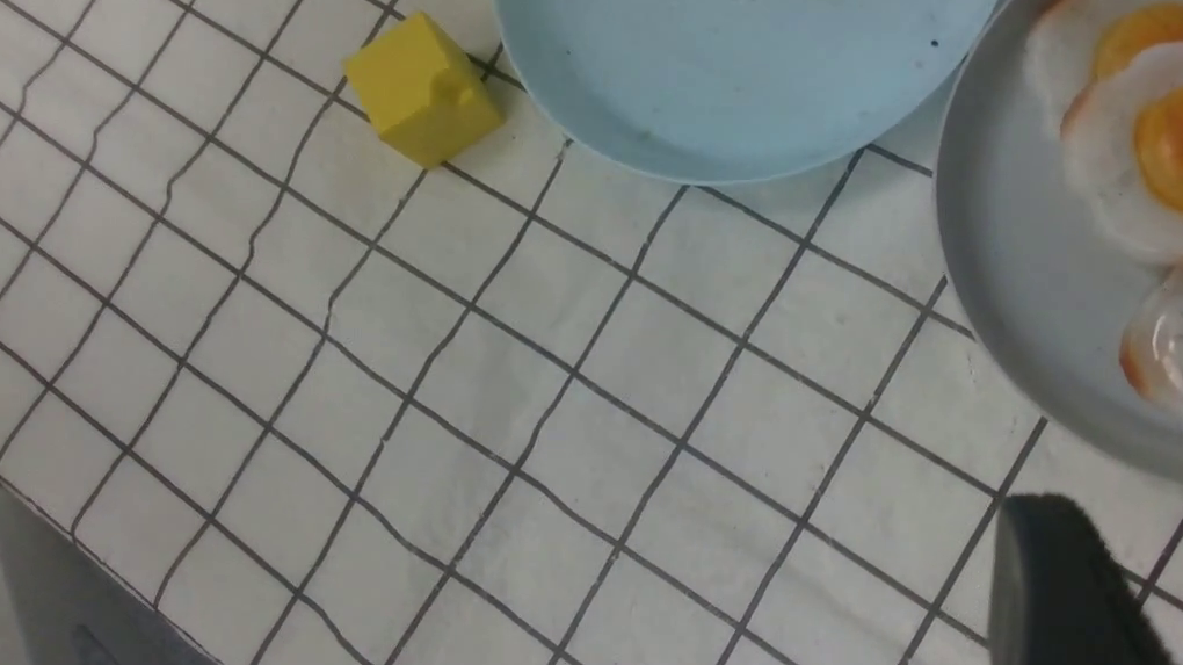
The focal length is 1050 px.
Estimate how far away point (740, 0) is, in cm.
38.0
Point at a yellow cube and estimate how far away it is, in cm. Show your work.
Position in the image: (421, 89)
Edge pixels: (383, 33), (460, 151)
Size in pixels = √((460 − 383)² + (151 − 33)²) = 141 px
True size ≈ 4.9 cm
Depth = focal length × true size ÷ size in pixels = 1050 × 4.9 ÷ 141 = 36.5 cm
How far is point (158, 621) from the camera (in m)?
0.397
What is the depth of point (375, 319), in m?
0.392
